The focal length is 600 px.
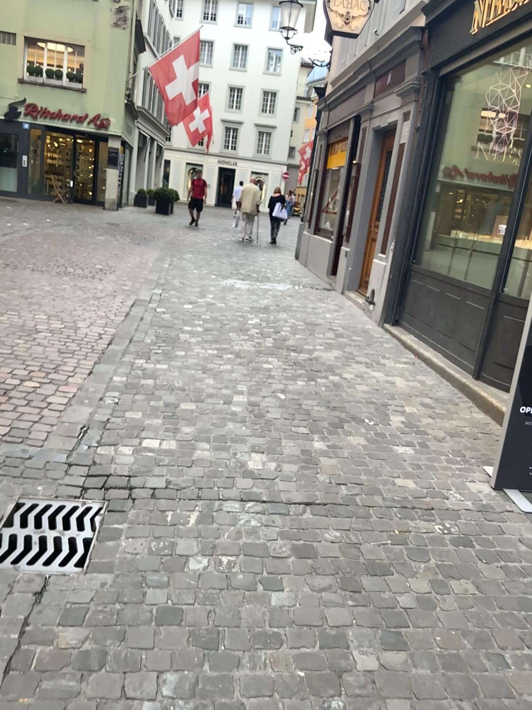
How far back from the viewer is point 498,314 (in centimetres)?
458

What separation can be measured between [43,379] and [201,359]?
4.09 ft

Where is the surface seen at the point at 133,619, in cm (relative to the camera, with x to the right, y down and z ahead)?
(-42, 85, 194)

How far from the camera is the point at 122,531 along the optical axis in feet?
7.97

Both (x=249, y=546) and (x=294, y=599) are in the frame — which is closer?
(x=294, y=599)

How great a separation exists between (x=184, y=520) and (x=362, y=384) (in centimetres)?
241

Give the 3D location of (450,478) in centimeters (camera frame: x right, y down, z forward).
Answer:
(98, 65, 322)

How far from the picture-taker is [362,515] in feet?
9.01

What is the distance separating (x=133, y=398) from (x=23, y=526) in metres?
1.47

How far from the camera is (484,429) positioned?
158 inches

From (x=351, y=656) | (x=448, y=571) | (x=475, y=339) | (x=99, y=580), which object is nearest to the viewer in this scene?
(x=351, y=656)

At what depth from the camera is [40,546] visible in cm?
228

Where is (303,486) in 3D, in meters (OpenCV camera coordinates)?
(0.18, 0.64, 2.95)

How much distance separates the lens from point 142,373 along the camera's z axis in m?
4.25

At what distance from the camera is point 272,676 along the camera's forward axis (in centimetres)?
179

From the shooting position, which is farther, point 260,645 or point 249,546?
point 249,546

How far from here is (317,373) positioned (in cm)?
478

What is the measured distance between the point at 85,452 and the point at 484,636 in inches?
78.5

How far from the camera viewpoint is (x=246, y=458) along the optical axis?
3186 mm

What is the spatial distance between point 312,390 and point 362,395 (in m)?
0.37

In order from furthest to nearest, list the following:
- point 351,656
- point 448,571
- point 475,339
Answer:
point 475,339 → point 448,571 → point 351,656

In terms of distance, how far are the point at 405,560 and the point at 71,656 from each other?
131cm
